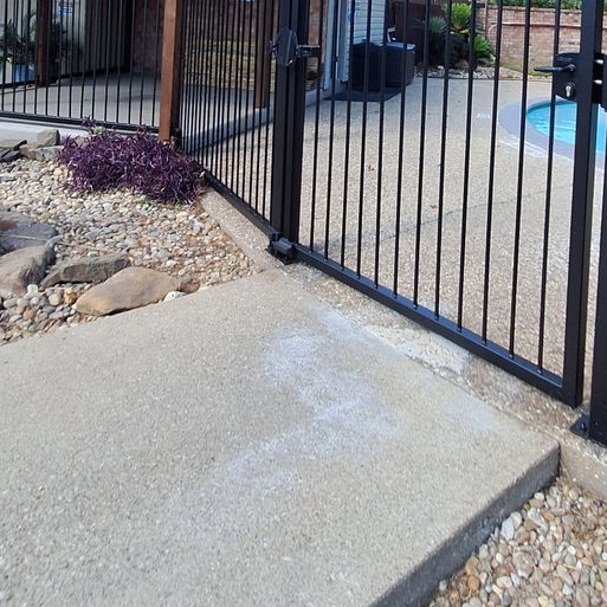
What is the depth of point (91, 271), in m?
3.707
